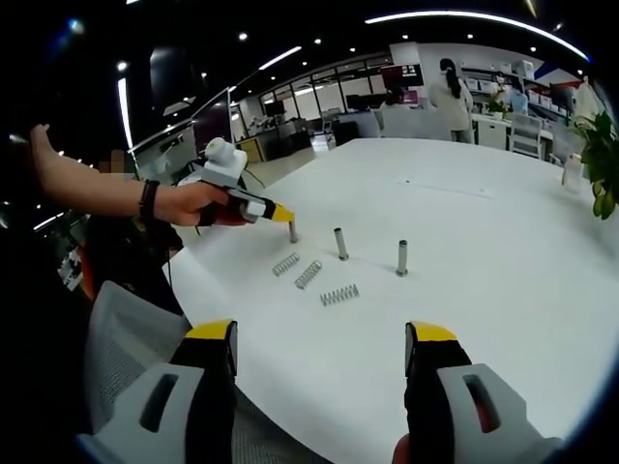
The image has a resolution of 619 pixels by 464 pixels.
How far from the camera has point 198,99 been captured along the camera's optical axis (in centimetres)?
393.5

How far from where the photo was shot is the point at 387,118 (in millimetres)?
1114

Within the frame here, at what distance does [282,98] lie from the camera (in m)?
4.929

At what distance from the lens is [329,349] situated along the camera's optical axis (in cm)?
21.7

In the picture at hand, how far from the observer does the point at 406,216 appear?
1.290ft

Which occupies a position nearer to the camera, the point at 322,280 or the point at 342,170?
the point at 322,280

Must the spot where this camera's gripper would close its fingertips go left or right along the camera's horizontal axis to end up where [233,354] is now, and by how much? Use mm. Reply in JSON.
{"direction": "left", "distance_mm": 46}

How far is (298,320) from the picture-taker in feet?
0.861

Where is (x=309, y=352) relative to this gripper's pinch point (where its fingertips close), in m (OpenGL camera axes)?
(-0.014, -0.079, -0.094)

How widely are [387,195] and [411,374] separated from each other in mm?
462

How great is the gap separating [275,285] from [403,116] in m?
1.292

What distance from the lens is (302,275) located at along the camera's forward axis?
1.080 feet

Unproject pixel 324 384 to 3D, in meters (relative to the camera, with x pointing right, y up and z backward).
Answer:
(0.008, -0.162, -0.182)

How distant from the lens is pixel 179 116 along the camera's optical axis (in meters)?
4.052

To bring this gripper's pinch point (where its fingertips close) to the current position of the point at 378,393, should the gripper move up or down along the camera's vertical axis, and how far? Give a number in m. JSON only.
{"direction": "down", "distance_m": 0.101}

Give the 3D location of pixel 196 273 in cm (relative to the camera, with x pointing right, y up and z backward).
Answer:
(-27.9, -8.5, -41.0)

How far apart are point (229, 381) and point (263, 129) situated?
18.407 feet

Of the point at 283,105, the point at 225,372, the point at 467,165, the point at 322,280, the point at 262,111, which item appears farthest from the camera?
the point at 262,111

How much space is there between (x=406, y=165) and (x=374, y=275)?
0.494 metres

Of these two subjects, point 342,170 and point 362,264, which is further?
point 342,170

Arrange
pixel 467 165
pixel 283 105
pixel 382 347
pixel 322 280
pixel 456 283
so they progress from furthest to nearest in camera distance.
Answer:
pixel 283 105 > pixel 467 165 > pixel 322 280 > pixel 456 283 > pixel 382 347

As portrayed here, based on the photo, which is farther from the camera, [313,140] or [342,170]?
[313,140]

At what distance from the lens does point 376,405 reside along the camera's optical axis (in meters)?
0.148

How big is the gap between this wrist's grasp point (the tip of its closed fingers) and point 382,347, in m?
0.123

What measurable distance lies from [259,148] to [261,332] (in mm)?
5086

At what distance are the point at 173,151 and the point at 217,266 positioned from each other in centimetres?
589.4

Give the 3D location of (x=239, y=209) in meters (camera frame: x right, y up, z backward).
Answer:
(-0.132, 0.046, -0.328)
